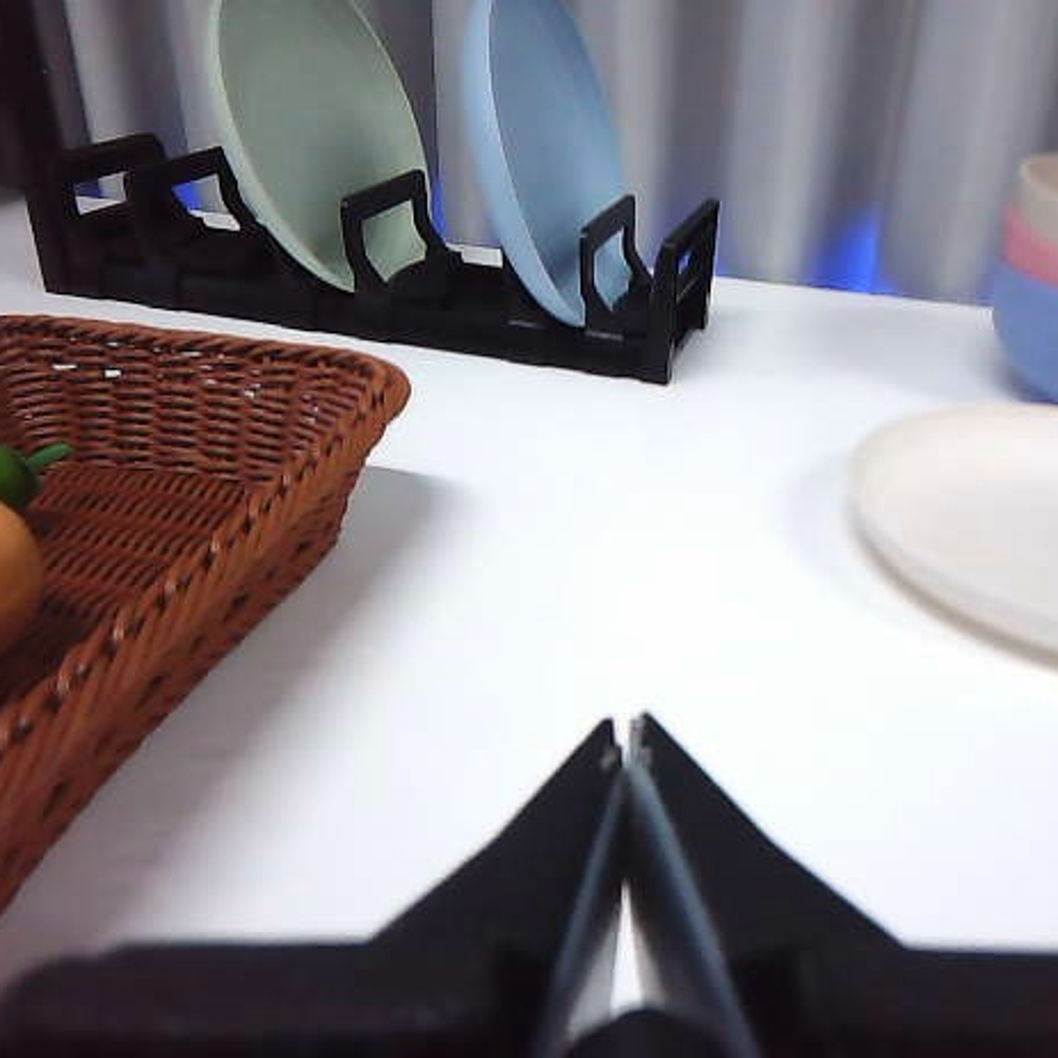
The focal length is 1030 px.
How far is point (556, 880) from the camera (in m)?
0.088
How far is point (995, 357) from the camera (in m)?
0.645
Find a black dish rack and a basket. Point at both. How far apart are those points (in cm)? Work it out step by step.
Black dish rack: at (140, 250), depth ≈ 63.3 cm
Basket: at (195, 503), depth ≈ 40.0 cm
Difference across the image ≈ 21.0 cm
Depth difference = 63.3 - 40.0 = 23.3 cm
Total distance = √(difference across the image² + depth difference²) = √(21.0² + 23.3²) = 31.4 cm
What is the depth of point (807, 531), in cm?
44.0
